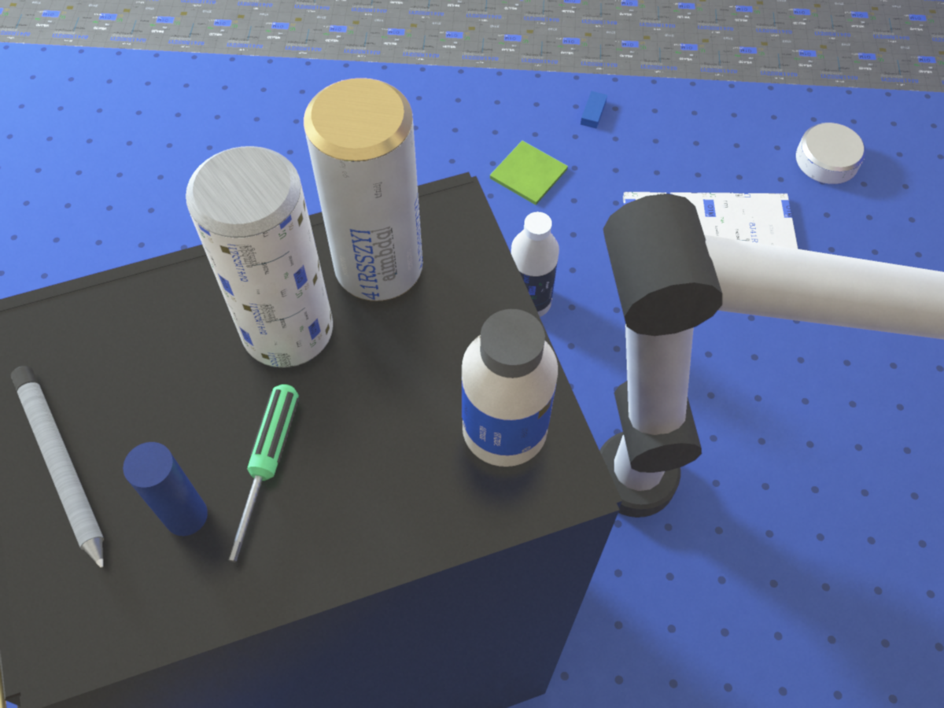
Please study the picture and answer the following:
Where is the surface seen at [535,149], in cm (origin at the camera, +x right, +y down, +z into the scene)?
(8.7, -28.1, 133.4)

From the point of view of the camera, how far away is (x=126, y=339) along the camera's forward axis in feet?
1.846

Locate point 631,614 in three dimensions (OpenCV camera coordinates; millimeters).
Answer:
(170, 278, 1035)

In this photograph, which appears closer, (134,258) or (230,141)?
(134,258)

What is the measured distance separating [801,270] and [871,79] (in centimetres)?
195.9

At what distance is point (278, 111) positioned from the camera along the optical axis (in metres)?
1.375

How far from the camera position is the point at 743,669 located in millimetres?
1008

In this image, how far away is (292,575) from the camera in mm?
496

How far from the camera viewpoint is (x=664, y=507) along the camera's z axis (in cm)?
108.2

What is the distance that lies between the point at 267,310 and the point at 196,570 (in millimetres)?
138

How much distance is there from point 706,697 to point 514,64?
5.947ft

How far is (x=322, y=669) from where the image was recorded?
0.587 m

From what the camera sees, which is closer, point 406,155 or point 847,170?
point 406,155

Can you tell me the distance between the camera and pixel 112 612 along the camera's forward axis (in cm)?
48.7

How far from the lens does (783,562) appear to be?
106.3 cm

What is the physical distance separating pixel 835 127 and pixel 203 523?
1.106 m

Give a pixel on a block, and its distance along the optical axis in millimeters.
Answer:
[593, 109], 1361 millimeters
